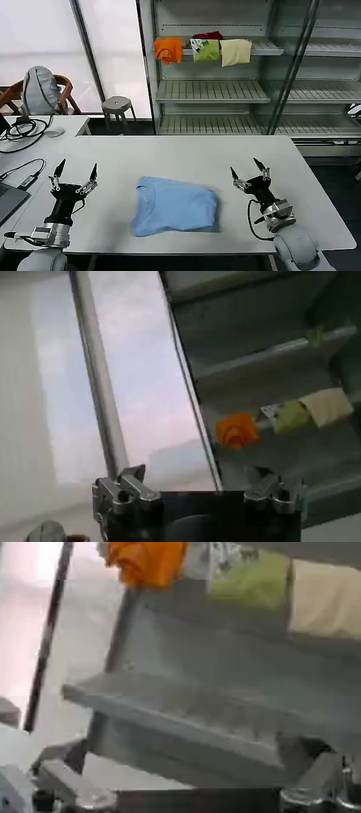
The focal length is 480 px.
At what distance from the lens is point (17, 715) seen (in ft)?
5.64

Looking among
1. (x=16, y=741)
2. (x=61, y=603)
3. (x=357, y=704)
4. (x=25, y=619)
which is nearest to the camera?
(x=16, y=741)

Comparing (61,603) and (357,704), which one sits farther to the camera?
(357,704)

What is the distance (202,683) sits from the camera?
1502 millimetres

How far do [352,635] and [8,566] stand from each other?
1.40 m

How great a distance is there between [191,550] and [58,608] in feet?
1.13

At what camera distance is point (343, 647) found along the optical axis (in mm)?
1391

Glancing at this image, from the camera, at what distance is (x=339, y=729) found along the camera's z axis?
141.2 centimetres

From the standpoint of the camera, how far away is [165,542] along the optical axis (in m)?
1.10

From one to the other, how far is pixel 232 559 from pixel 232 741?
0.41 meters

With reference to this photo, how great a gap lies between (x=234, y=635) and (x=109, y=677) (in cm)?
39.6

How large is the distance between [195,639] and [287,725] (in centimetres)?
38.5

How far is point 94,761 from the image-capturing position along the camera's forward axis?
1.909ft

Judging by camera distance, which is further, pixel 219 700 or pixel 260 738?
pixel 219 700

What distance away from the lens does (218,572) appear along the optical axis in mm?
1071

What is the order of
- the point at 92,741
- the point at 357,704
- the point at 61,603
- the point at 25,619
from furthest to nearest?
the point at 25,619 > the point at 92,741 > the point at 357,704 > the point at 61,603

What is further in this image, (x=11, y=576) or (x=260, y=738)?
(x=11, y=576)

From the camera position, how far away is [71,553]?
1.06 metres

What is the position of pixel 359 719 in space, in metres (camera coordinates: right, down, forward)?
(0.516, 0.120, 1.406)

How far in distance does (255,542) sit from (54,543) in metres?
0.81

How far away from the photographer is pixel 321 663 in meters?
1.41

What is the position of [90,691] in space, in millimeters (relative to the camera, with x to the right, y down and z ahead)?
(-223, 35, 1193)

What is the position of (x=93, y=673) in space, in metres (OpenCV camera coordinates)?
(-0.254, -0.014, 1.401)
